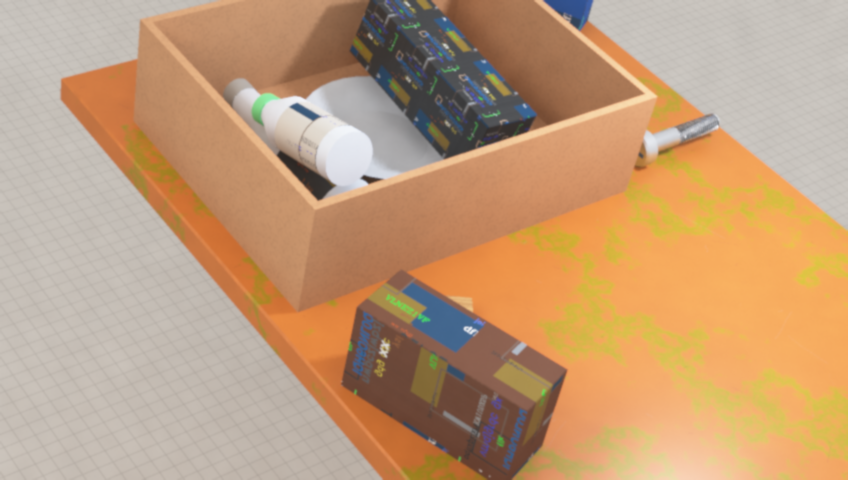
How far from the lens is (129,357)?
7.710ft

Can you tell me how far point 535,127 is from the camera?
1636 mm

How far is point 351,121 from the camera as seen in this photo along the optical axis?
1.581 m

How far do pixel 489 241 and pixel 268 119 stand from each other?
24.4cm

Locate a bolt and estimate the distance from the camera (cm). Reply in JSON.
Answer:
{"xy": [675, 137], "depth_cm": 162.8}

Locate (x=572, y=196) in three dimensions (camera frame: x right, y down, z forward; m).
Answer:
(0.146, -0.043, 1.528)

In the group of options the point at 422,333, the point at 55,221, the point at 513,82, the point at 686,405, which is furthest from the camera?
the point at 55,221

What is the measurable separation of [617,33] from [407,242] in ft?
6.481

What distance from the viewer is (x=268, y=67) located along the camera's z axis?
5.212ft

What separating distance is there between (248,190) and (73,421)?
0.977 meters

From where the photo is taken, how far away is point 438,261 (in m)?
1.454

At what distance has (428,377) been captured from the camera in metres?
1.243

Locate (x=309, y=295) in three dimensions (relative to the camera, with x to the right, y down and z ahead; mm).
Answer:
(-101, 49, 1364)

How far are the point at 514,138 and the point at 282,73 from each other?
0.309 m

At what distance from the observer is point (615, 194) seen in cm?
157.7

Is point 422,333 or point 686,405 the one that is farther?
point 686,405

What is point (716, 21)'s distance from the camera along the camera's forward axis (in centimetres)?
339.1

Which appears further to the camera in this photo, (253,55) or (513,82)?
(513,82)
